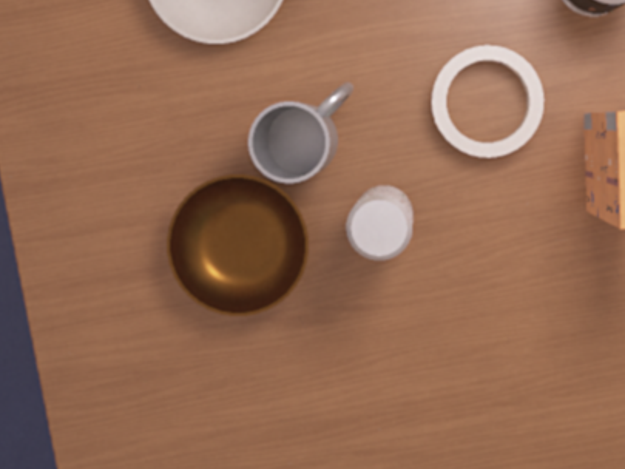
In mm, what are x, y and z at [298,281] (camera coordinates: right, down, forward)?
(-12, 42, 985)

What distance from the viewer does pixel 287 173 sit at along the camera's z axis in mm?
979

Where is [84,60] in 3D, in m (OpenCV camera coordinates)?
(-0.211, -0.161, 1.018)

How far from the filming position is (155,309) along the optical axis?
3.399 ft

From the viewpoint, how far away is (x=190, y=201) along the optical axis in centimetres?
99.3

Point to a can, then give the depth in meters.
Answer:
(380, 222), 0.873 meters

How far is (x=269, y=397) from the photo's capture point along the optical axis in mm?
1034

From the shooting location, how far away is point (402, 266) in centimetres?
101.0

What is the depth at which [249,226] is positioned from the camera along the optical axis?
3.332ft

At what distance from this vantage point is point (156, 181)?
1023mm

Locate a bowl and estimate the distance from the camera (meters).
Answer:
[238,246], 1.018 meters

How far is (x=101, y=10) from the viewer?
1.012 meters
